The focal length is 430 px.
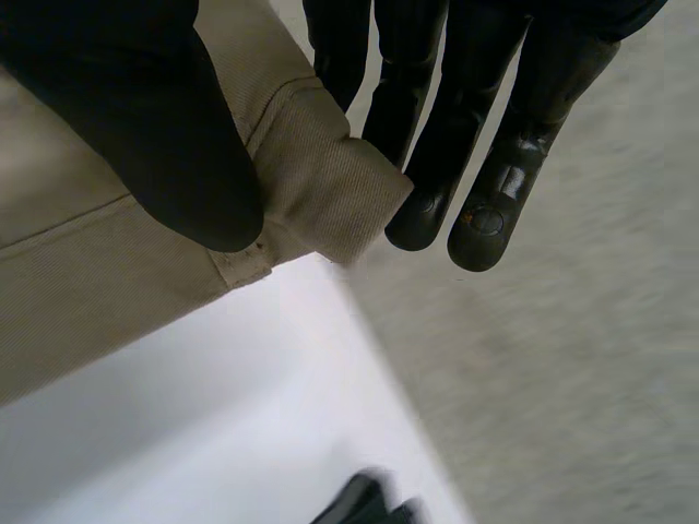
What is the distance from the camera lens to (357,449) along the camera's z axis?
0.478 meters

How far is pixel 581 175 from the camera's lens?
52.0cm

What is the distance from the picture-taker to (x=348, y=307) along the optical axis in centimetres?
64.3

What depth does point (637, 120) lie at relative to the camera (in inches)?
19.34

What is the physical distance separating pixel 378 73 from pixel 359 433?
0.482 meters

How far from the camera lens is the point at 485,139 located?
22.08 inches

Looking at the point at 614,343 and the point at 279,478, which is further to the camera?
the point at 614,343

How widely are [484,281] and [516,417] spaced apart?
19.0cm

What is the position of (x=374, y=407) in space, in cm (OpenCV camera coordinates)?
(3.6, 19.3, 55.4)

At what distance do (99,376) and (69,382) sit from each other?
20 mm

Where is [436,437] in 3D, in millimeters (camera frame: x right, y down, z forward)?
(132, 261, 626)

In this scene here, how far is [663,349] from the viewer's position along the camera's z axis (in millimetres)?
502

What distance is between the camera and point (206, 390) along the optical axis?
349 mm

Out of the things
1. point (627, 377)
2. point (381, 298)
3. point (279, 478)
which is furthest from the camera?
point (381, 298)

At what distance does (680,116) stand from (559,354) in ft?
1.008

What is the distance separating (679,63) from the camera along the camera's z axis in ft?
1.545

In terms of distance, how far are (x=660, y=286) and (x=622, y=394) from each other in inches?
5.51

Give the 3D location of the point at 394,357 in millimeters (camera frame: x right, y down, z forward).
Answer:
(73, 147, 640)

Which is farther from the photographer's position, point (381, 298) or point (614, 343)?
point (381, 298)

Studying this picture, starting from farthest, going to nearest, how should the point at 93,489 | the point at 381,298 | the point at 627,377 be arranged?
the point at 381,298
the point at 627,377
the point at 93,489

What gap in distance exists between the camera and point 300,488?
378mm

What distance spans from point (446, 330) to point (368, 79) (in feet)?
1.231

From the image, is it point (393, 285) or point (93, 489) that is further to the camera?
point (393, 285)
